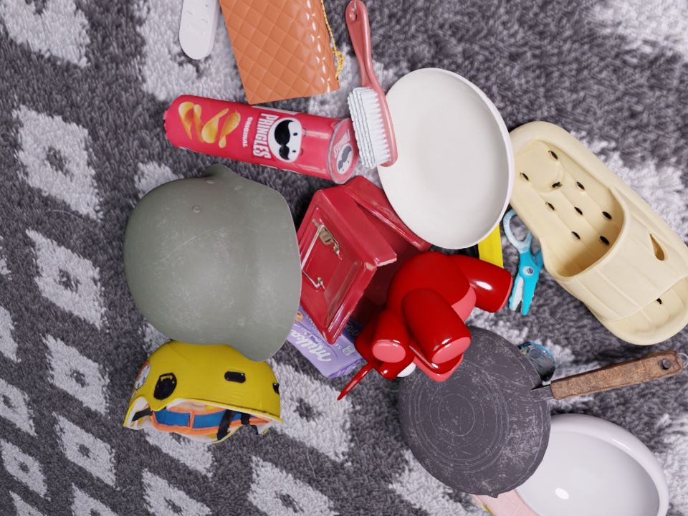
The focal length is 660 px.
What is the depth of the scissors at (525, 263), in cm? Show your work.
Edge pixels: (514, 210), (521, 314)
Real size across the view ≈ 11.3 cm
Apparent size = sqrt((521 - 514)^2 + (314 - 210)^2) = 104 px
Depth = focal length * real size / apparent size = 660 * 11.3 / 104 = 71.7 cm
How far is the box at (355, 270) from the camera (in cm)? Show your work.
Edge pixels: (322, 337), (429, 243)
Real size across the view ≈ 16.9 cm
Apparent size = sqrt((429 - 322)^2 + (337 - 243)^2) = 142 px
Depth = focal length * real size / apparent size = 660 * 16.9 / 142 = 78.5 cm
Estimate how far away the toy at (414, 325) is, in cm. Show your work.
Edge pixels: (430, 251), (341, 399)
Real size across the view ≈ 19.0 cm
Apparent size = sqrt((430 - 341)^2 + (399 - 251)^2) = 173 px
Depth = focal length * real size / apparent size = 660 * 19.0 / 173 = 72.5 cm
